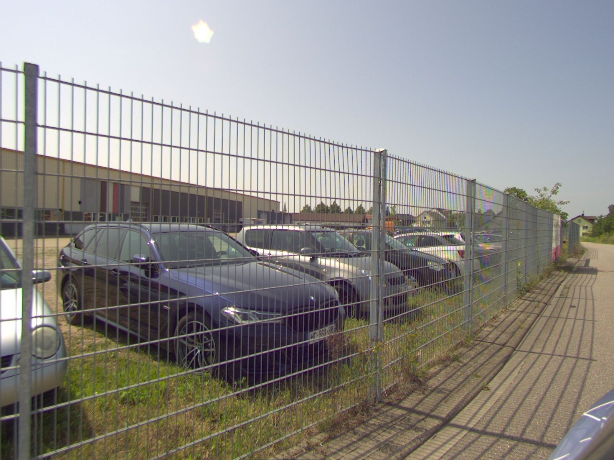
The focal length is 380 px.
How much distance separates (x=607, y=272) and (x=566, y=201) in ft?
10.7

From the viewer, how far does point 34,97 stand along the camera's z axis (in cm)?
154

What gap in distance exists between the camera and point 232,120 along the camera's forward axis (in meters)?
2.28

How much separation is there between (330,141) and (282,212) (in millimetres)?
749

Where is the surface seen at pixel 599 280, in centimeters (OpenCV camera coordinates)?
(859, 142, 1165)

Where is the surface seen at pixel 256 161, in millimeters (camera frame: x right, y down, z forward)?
(-331, -429, 2466)

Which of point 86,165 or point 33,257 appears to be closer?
point 33,257

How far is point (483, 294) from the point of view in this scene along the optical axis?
842cm

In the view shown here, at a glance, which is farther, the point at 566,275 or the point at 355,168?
the point at 566,275

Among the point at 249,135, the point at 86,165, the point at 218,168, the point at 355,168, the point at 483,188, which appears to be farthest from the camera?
the point at 86,165

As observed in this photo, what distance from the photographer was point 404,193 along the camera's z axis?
3.43 meters

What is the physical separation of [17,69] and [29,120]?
0.20 metres

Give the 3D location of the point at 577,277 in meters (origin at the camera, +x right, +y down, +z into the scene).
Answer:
(8.38, 1.42, 12.26)

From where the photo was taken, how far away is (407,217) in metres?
3.63

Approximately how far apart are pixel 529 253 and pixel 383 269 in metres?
4.93

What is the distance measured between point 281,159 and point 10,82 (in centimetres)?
148

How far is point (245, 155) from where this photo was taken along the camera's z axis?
7.55ft

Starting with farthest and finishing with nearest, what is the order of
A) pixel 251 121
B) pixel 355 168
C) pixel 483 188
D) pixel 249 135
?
1. pixel 483 188
2. pixel 355 168
3. pixel 249 135
4. pixel 251 121

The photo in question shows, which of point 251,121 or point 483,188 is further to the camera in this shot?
point 483,188

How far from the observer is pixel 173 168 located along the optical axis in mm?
1973

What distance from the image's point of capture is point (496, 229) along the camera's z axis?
20.5ft

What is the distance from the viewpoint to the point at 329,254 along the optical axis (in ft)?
9.35

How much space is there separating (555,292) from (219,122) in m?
9.61
